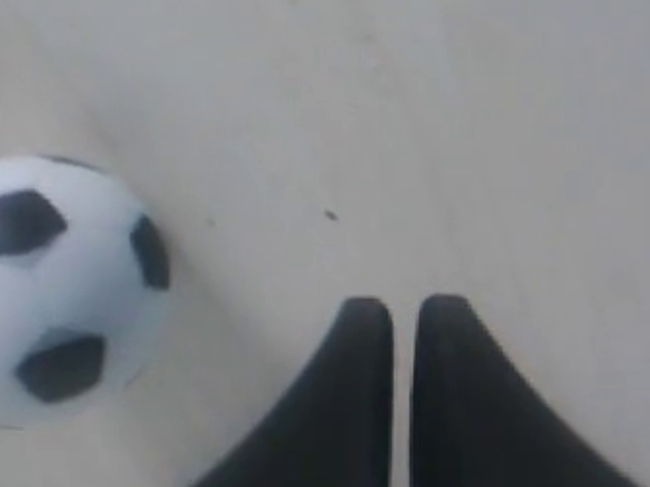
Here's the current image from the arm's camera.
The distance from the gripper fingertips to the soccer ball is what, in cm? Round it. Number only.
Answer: 5
